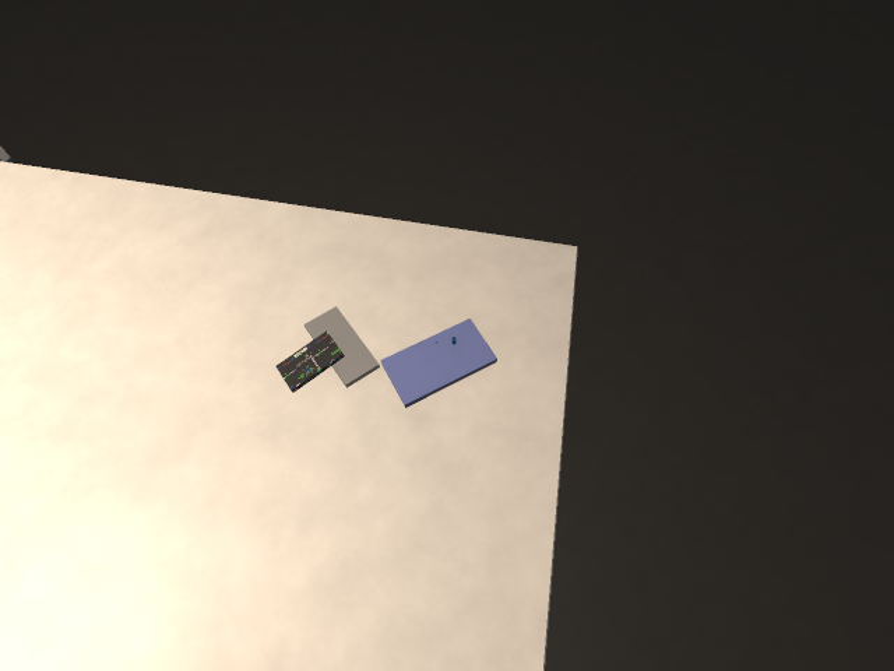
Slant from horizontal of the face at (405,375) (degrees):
0
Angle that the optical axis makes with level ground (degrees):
60
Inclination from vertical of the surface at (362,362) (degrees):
89
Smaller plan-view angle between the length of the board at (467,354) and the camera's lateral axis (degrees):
29
